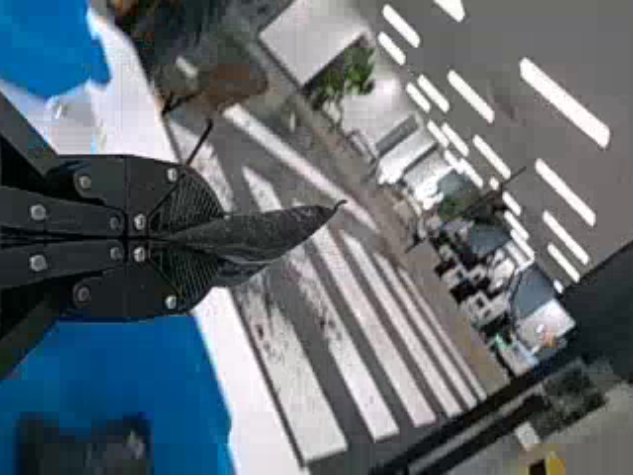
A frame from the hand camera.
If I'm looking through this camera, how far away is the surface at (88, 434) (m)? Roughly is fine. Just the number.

0.31

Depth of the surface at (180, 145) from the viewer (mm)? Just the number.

2851

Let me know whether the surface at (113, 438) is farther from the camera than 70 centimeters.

no

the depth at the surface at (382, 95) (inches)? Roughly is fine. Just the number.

293

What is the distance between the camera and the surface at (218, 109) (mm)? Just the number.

2344

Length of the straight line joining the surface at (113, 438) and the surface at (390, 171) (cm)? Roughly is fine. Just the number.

763

